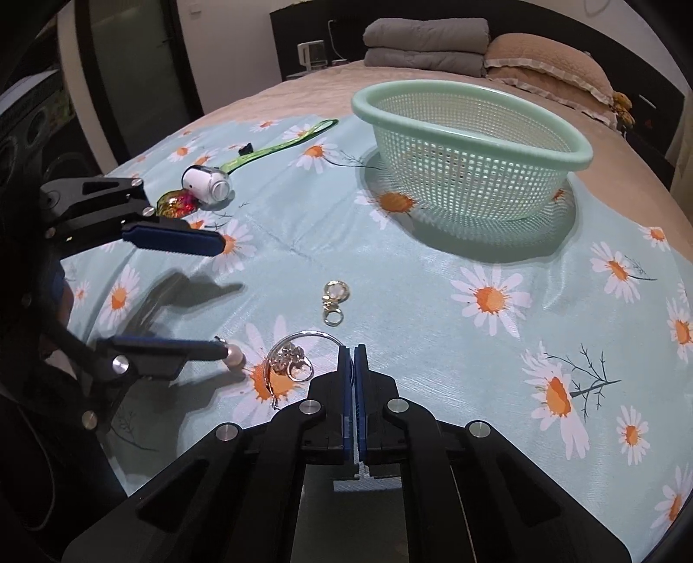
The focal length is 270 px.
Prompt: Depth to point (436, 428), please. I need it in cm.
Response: I'd estimate 6.7 cm.

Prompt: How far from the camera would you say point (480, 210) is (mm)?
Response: 164 mm.

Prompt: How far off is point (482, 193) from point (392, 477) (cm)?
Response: Estimated: 16.4 cm.

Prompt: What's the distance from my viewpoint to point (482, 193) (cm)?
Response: Roughly 14.6 cm.

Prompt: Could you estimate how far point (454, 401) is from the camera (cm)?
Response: Around 10.7 cm.

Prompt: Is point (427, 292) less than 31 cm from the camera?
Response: Yes.

